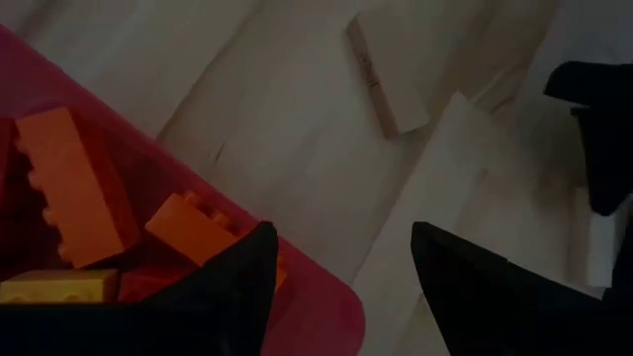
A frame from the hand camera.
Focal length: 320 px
right of the claw: the yellow brick at <54, 290>? Return a boolean.
false
Up or down in the image to point at the yellow brick at <54, 290>?
down
